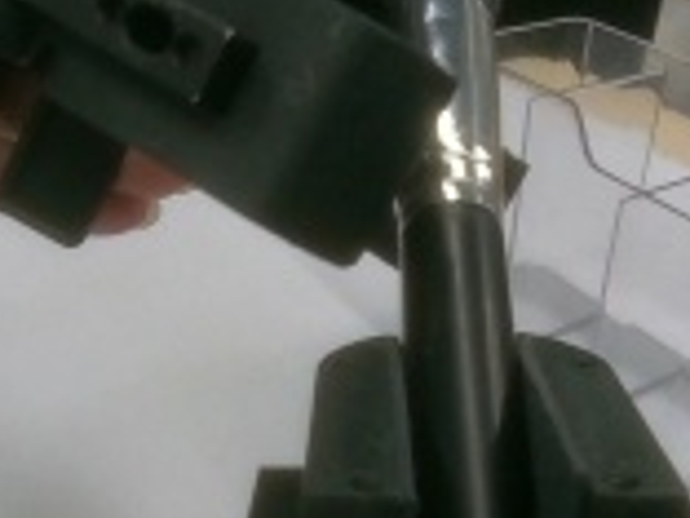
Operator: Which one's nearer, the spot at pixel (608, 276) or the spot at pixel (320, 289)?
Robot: spot at pixel (608, 276)
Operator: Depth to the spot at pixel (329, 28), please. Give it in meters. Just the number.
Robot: 0.085
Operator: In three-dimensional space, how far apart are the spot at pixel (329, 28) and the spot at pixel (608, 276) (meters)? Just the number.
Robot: 0.215
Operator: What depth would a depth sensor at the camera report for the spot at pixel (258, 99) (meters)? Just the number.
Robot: 0.100
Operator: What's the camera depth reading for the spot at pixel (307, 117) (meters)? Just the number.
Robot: 0.089
